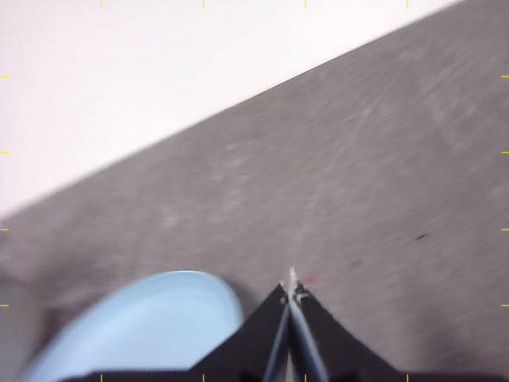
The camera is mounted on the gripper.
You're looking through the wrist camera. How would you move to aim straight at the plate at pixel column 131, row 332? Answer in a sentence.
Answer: Move 133 mm to the left and 143 mm down to align with the plate at pixel column 131, row 332.
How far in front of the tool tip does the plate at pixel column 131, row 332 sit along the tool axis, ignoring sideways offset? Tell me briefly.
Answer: Something like 168 mm.
